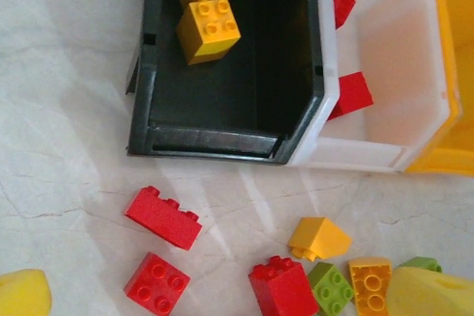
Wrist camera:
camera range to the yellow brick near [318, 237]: 10.2 inches
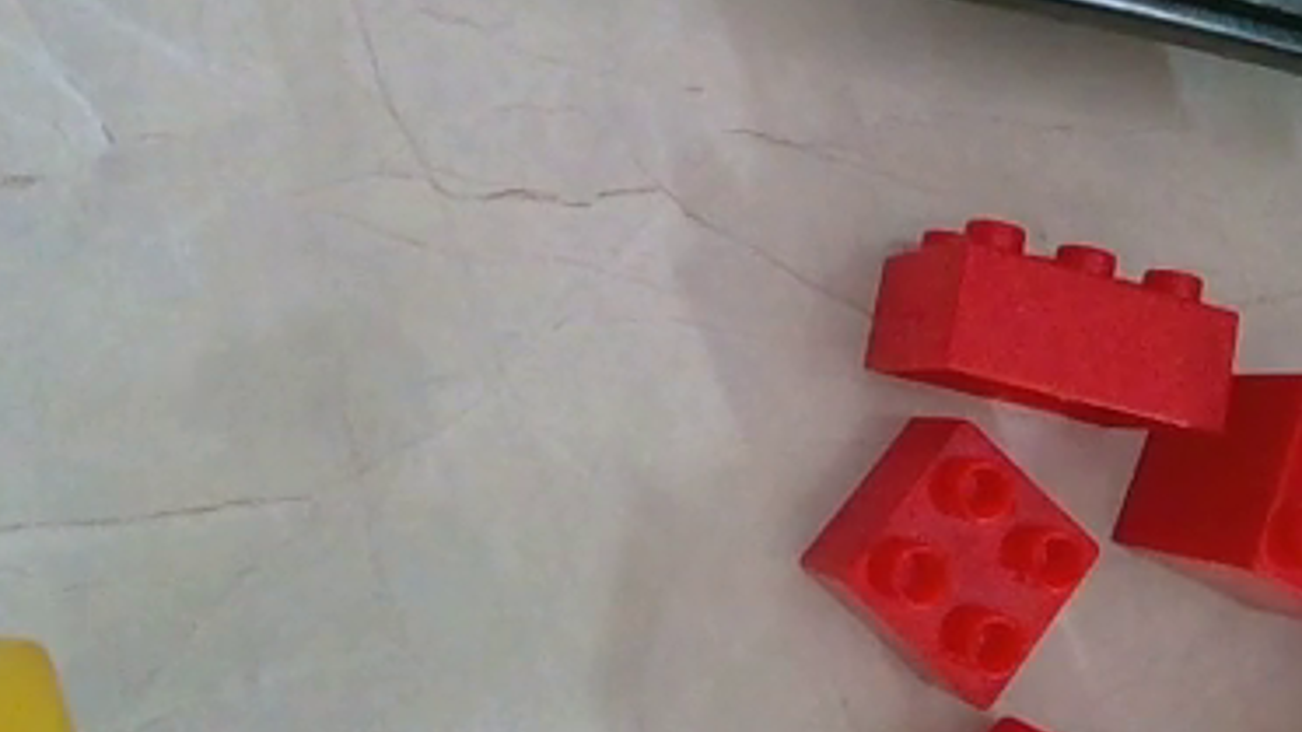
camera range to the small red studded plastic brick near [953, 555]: 8.2 inches
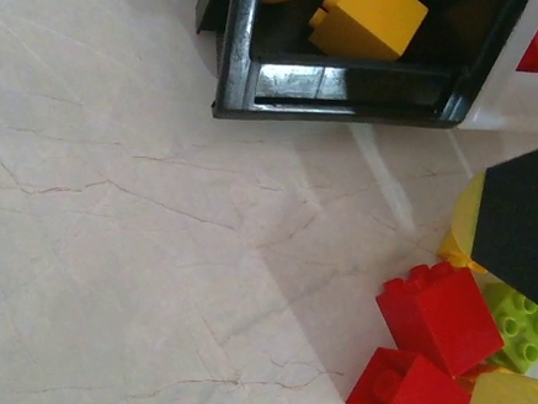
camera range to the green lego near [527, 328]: 9.0 inches
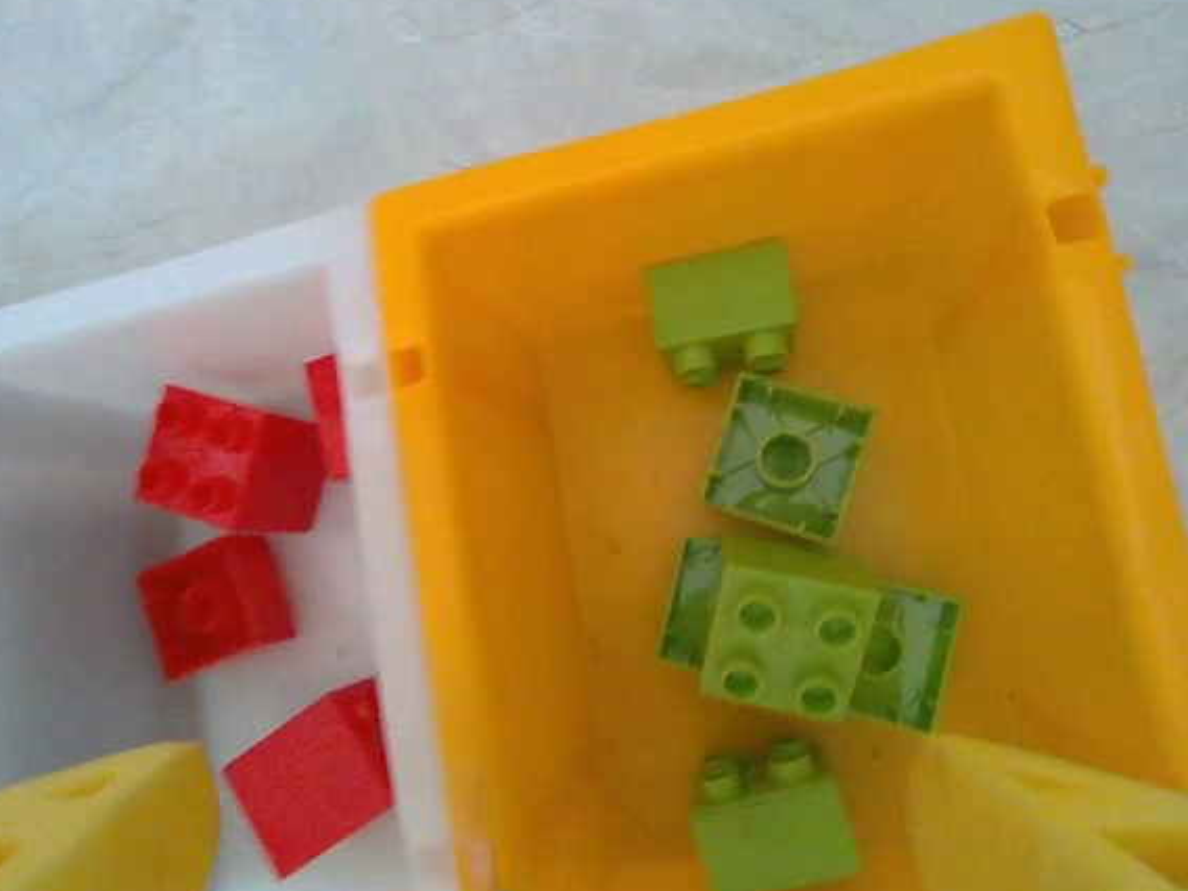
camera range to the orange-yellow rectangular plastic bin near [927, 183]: 6.0 inches
